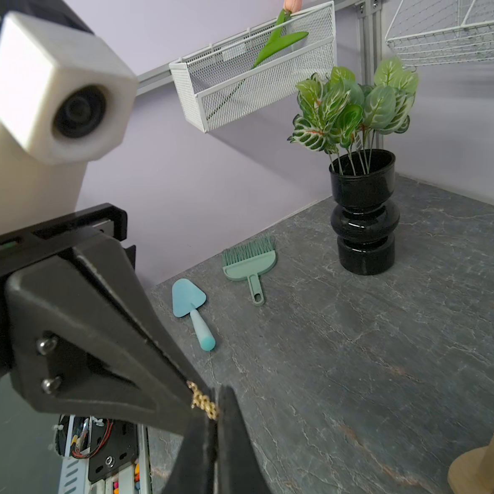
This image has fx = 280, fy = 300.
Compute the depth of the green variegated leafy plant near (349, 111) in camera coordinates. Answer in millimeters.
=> around 372 millimeters
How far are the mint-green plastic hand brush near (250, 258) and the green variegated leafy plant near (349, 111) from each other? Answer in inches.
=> around 13.0 inches
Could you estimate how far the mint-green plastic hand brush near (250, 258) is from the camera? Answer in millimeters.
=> around 624 millimeters
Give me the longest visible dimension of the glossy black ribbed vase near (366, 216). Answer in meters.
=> around 0.183 meters
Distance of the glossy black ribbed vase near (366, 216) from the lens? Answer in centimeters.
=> around 44.1 centimeters
